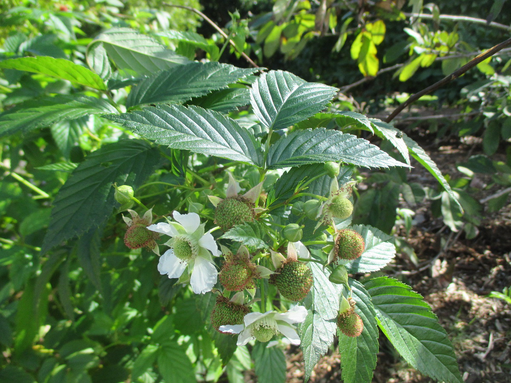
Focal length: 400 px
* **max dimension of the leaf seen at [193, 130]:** 6 cm
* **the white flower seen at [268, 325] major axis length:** 3 cm
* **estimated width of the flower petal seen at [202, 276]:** 1 cm
